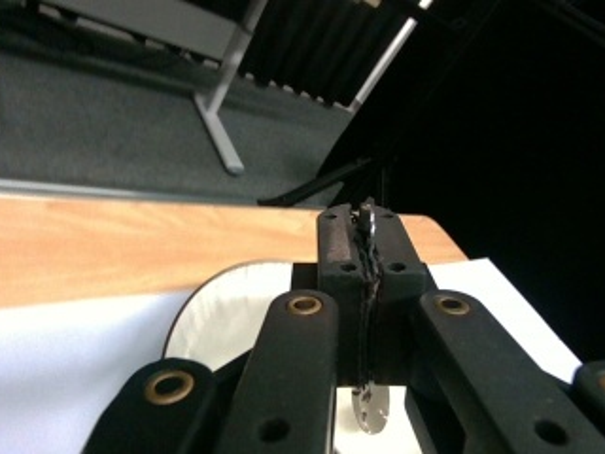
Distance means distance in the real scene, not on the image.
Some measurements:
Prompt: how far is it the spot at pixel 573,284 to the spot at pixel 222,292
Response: The spot at pixel 573,284 and the spot at pixel 222,292 are 111.7cm apart.

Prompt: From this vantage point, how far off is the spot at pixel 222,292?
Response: Looking through the camera, the spot at pixel 222,292 is about 23.1cm away.

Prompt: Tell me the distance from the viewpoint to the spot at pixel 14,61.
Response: From the viewpoint of this photo, the spot at pixel 14,61 is 140.0cm away.

